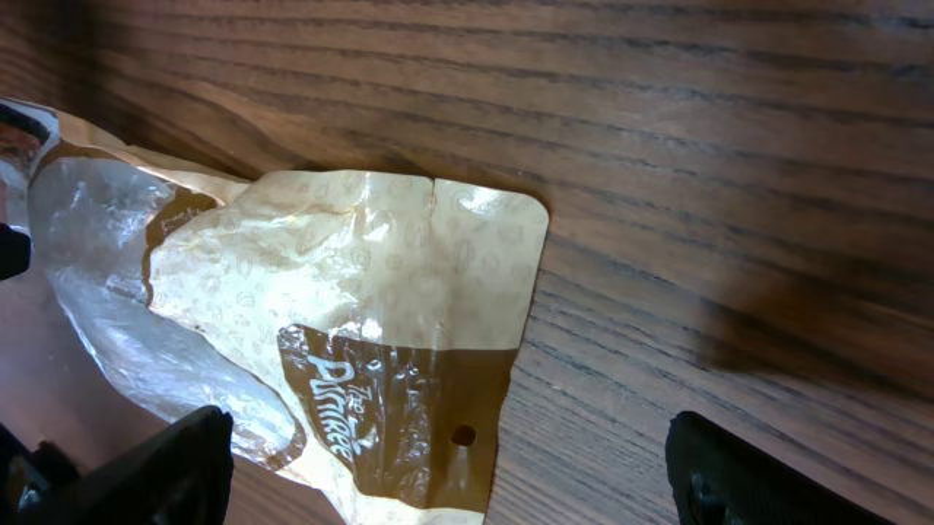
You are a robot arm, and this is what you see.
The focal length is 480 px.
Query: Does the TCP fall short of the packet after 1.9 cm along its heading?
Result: yes
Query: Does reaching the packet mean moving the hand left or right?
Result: left
